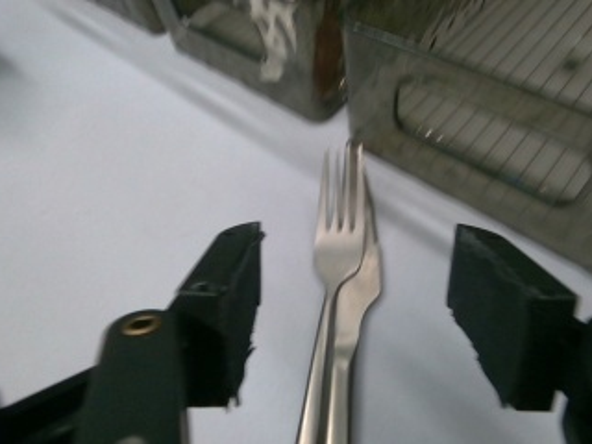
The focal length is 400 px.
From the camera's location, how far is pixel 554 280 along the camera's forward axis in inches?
2.80

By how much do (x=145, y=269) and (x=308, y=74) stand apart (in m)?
0.131

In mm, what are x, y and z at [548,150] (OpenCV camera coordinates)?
(133, -37, 204)

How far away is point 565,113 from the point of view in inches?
4.89

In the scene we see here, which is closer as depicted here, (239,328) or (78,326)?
(239,328)

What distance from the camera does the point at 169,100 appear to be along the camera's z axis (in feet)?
0.895

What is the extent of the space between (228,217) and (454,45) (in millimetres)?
185

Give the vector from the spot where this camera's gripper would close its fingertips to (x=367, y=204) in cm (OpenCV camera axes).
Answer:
(2.1, -1.7, 8.4)

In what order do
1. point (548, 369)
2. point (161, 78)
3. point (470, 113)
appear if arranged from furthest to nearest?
point (161, 78), point (470, 113), point (548, 369)

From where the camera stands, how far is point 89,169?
250 mm

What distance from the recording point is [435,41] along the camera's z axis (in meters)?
0.254

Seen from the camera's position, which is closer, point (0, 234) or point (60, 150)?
point (0, 234)

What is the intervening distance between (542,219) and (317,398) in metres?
0.119

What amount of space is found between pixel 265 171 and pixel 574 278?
15.8 centimetres

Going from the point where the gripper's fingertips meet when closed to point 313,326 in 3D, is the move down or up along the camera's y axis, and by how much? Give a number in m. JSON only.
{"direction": "down", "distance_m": 0.037}

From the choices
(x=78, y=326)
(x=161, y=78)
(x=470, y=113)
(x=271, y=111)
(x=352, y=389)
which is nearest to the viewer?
(x=352, y=389)

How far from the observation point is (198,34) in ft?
0.840

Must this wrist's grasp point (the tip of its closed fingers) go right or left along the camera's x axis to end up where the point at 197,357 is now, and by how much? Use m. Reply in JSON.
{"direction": "left", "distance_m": 0.032}

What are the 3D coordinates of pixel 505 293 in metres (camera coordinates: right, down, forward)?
(0.040, 0.014, 0.074)

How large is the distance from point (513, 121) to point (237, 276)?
0.118 m

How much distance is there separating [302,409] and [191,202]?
12.3 cm

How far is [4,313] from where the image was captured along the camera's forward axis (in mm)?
204

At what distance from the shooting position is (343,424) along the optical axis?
5.94 inches

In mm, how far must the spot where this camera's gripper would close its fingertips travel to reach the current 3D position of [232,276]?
44

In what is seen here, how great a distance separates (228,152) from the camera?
23.8cm

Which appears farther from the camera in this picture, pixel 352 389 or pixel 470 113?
pixel 470 113

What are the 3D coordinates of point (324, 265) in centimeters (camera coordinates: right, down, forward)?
(1.3, 2.0, 18.4)
